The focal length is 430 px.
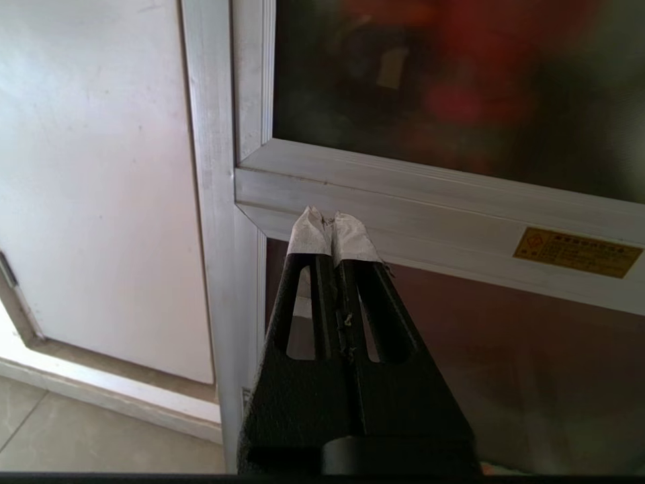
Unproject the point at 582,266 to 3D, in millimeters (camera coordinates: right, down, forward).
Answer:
(217, 20, 378)

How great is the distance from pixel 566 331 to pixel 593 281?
0.065 metres

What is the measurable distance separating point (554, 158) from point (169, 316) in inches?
31.68

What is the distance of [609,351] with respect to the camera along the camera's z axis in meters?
0.425

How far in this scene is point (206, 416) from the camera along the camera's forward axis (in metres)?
1.095

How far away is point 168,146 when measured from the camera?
2.171ft

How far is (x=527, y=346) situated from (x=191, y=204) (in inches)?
20.94

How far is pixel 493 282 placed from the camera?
40.7cm

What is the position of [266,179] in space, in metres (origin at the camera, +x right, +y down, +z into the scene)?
(-0.051, -0.057, 0.391)

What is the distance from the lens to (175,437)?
3.758 feet

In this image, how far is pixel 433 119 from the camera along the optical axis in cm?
34.1

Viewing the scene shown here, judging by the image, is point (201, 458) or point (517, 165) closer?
point (517, 165)

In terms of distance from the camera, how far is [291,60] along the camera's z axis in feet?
1.087

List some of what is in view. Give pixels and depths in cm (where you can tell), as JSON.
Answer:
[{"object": "yellow label", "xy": [578, 253], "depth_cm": 37.2}, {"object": "glass", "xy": [465, 80]}]

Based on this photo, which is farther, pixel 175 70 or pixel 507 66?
pixel 175 70

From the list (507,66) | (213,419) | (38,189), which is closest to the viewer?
(507,66)

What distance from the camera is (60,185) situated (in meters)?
0.757

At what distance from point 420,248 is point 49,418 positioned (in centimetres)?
121.9
